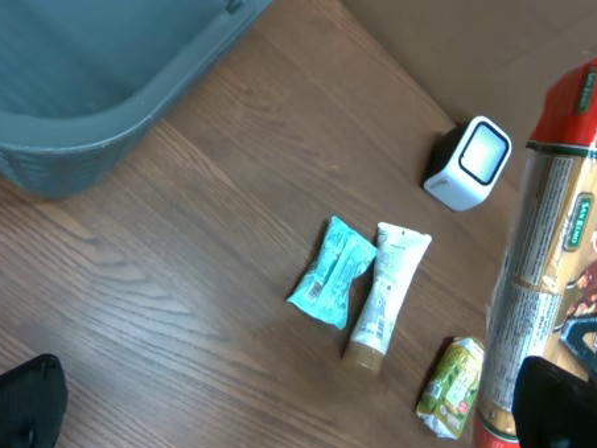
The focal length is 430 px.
Question: Find the real distance, not the image one, between pixel x=79, y=405 and pixel x=85, y=328.
(A) 14 cm
(B) 4 cm
(C) 7 cm
(D) 28 cm
Answer: C

Question: what's the real distance pixel x=126, y=327 to pixel x=246, y=443
(A) 56 cm
(B) 32 cm
(C) 19 cm
Answer: C

Question: Tell me the distance between the camera and pixel x=449, y=345.
(A) 322 cm
(B) 110 cm
(C) 188 cm
(D) 64 cm
Answer: D

Question: Let me know the depth of pixel x=246, y=443.
(A) 24 cm
(B) 47 cm
(C) 182 cm
(D) 93 cm
Answer: B

Question: Quick check: how far is pixel x=114, y=296 from pixel x=449, y=345?
(A) 48 cm
(B) 104 cm
(C) 22 cm
(D) 10 cm
Answer: A

Question: Pick the farther one: pixel x=79, y=405 or pixel x=126, y=82.
(A) pixel x=79, y=405
(B) pixel x=126, y=82
Answer: B

